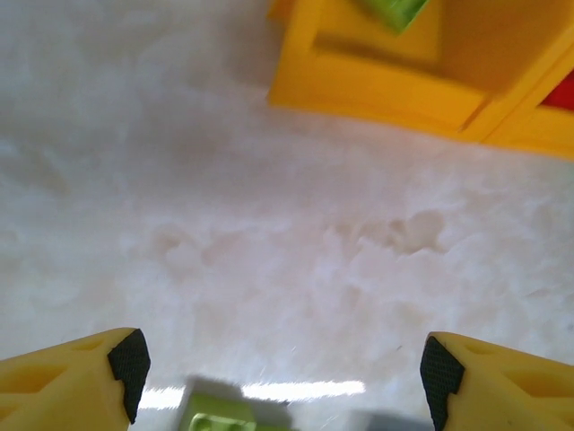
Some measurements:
**What's the additional depth of point (222, 212) compared with point (70, 345)?
A: 16.3 centimetres
B: 26.0 centimetres
C: 10.3 centimetres
D: 41.3 centimetres**
C

**Looking at this photo, would you say the light green brick @ (224, 415) is nearer to the camera than point (348, 404)?
A: Yes
B: No**
A

**How far away from the viewer does point (449, 115) sit?
A: 31.1 centimetres
B: 17.5 centimetres**
B

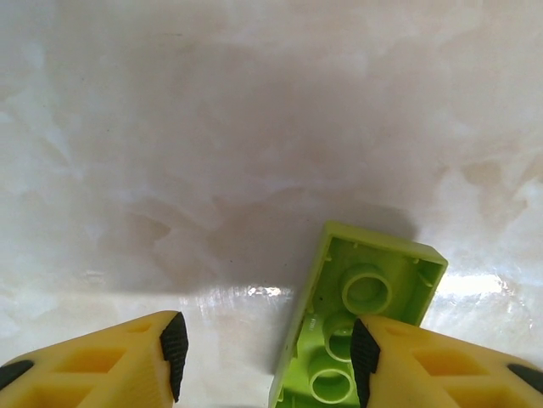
**What's the additional depth of point (235, 387) compared with the pale marbled table @ (127, 127)?
A: 4.7 centimetres
B: 2.4 centimetres**
B

**How far away from the viewer does the light green rectangular plastic brick @ (327, 291) sit?
A: 9.4 centimetres
B: 2.1 centimetres
C: 4.5 centimetres**
A

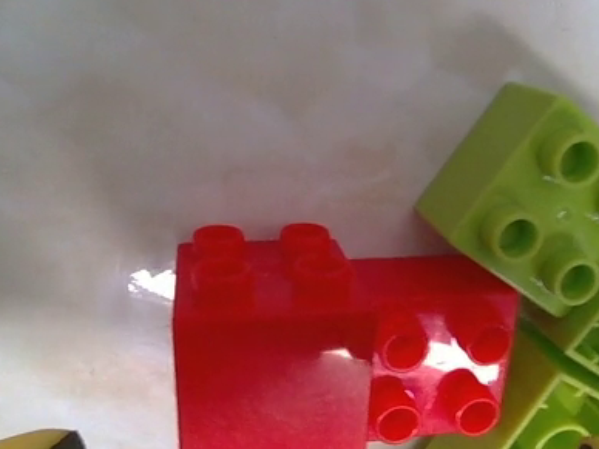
**How far away from the viewer does the red lego @ (278, 391) sit?
A: 10.0 centimetres
B: 6.2 centimetres**
A

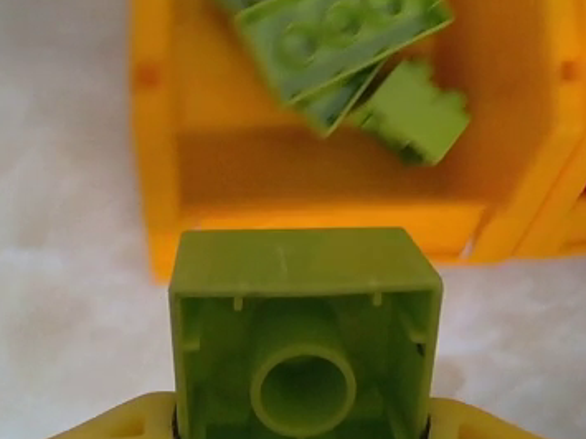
**How far away from the viewer does point (43, 218) sit?
A: 22.6 centimetres
B: 49.2 centimetres**
A

